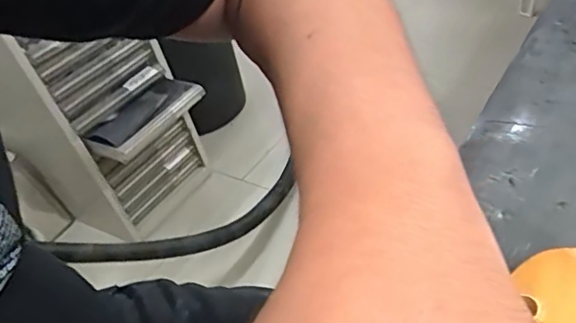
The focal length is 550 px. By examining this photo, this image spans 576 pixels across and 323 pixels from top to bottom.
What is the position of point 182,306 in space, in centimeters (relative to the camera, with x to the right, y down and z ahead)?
(-7.6, 11.1, 43.3)

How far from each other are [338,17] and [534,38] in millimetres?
177

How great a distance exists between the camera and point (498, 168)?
267 mm

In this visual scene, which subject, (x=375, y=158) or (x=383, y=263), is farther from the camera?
(x=375, y=158)

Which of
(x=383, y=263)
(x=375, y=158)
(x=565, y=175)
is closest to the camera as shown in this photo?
(x=383, y=263)

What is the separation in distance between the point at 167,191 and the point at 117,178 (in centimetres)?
17.0

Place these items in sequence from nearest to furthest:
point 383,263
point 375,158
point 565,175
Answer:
point 383,263
point 375,158
point 565,175

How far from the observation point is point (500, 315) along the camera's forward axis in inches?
5.74

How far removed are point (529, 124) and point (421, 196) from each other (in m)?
0.153

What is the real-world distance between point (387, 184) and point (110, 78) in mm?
1173

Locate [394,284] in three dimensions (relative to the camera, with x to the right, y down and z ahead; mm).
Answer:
(30, 34, 149)

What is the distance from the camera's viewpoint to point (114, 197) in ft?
4.262

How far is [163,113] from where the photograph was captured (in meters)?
1.253

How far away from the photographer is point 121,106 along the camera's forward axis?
127.8 centimetres

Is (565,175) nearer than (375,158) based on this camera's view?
No

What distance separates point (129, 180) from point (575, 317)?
1.229 m

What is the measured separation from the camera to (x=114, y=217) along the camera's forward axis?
1.311 m

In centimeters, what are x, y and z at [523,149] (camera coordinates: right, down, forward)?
(12.5, -0.6, 27.4)

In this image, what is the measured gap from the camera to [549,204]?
0.798 feet

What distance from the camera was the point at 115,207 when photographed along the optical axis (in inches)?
51.38

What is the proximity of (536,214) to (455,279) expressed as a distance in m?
0.114

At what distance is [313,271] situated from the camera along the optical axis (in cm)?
16.3
